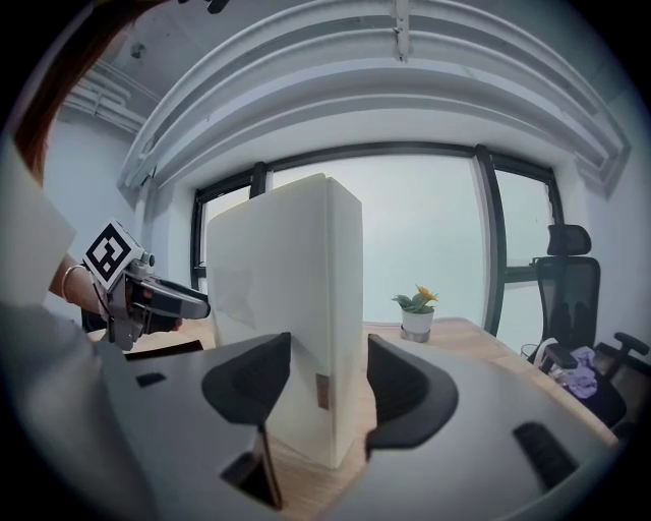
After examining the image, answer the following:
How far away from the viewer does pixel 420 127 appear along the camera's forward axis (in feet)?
2.229

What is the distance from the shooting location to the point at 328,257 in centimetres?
9.5

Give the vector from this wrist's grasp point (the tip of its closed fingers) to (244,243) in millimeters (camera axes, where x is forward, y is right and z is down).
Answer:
(18, -66, -67)

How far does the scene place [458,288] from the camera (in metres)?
0.823

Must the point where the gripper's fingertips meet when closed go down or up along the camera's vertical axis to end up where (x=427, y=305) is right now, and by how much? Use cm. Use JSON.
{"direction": "down", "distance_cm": 9.6}

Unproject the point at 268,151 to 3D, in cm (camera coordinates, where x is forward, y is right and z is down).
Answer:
(95.4, -44.1, -80.1)

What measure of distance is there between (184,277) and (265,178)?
4.302 feet

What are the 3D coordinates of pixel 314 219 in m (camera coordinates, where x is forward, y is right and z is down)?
(0.097, -0.008, -0.026)

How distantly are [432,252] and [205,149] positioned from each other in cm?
198.6

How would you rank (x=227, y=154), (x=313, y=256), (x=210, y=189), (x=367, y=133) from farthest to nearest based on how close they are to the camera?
(x=210, y=189) → (x=227, y=154) → (x=367, y=133) → (x=313, y=256)

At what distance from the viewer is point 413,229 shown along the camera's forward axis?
901 mm

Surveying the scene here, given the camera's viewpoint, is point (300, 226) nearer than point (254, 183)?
Yes

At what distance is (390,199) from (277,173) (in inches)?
36.17

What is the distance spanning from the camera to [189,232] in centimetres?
131.0

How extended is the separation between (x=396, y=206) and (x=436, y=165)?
45.0 centimetres

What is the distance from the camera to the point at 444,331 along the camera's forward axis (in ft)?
1.509

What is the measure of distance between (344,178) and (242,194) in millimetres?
894

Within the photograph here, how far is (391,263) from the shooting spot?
94.1 cm

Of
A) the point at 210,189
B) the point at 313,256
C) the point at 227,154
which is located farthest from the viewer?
the point at 210,189

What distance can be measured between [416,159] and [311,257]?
4.021 feet

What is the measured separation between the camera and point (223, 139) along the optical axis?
2.971 feet

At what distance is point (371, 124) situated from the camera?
72.3 centimetres

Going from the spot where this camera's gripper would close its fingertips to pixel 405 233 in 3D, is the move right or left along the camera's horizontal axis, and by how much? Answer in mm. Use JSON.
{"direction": "right", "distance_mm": 502}

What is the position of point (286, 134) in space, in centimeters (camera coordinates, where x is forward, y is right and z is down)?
(80.6, -26.6, -79.9)

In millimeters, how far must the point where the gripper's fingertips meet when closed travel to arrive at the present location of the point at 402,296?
469

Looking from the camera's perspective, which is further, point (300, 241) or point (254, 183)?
point (254, 183)

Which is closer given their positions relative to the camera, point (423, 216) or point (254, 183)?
point (423, 216)
